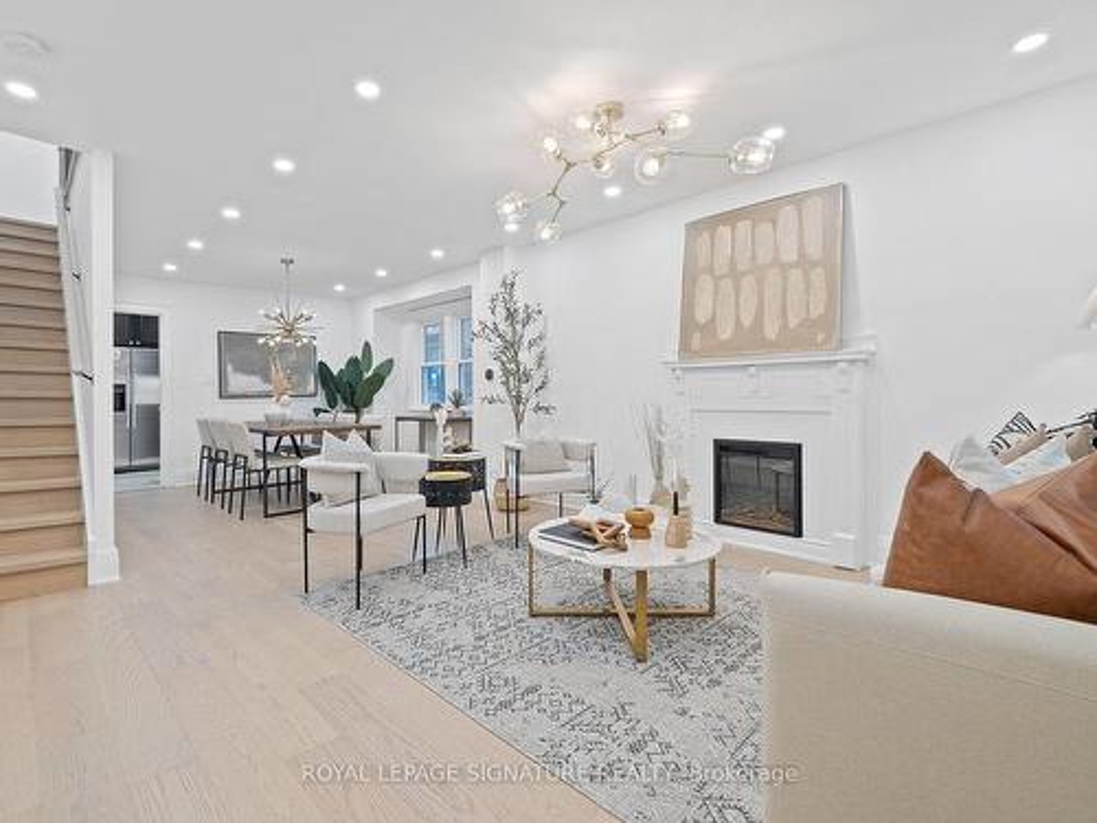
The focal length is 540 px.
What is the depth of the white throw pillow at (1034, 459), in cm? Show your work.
Edges: (1006, 474), (1066, 438)
Physical size ≈ 22.2 cm
Size in the image = √((1066 − 1006)² + (474 − 438)²) = 70 px
Distance = focal length × physical size ÷ size in the image = 540 × 22.2 ÷ 70 = 171.3 cm
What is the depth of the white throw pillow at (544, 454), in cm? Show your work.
Edges: (521, 457), (565, 457)
Physical size ≈ 35.6 cm
Size in the image = 565 − 521 = 44 px
Distance = focal length × physical size ÷ size in the image = 540 × 35.6 ÷ 44 = 436.9 cm
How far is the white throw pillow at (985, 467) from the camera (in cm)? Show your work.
Edges: (955, 445), (1000, 490)
Physical size ≈ 17.5 cm
Size in the image = √((1000 − 955)² + (490 − 445)²) = 64 px
Distance = focal length × physical size ÷ size in the image = 540 × 17.5 ÷ 64 = 147.7 cm
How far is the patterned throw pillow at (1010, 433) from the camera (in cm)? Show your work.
Edges: (1029, 417), (993, 453)
Physical size ≈ 26.0 cm
Size in the image = √((1029 − 993)² + (453 − 417)²) = 51 px
Distance = focal length × physical size ÷ size in the image = 540 × 26.0 ÷ 51 = 275.3 cm
